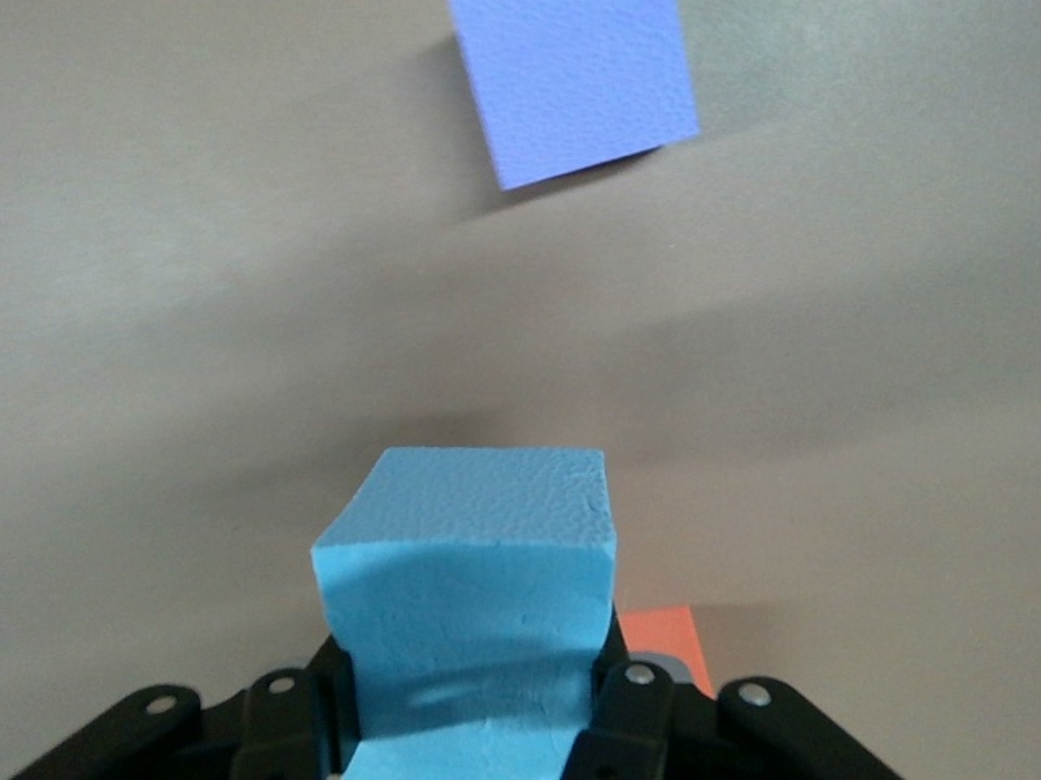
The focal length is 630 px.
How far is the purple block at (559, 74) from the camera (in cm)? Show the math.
Real size ≈ 6.0 cm
Endpoints: (473, 96), (683, 44)
Apparent size = √((683 − 473)² + (96 − 44)²) = 216 px
Distance from the camera = focal length × real size ÷ apparent size = 630 × 6.0 ÷ 216 = 17.5 cm
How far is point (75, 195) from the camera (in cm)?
25.8
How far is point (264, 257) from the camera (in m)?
0.262
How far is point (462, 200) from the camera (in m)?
0.250
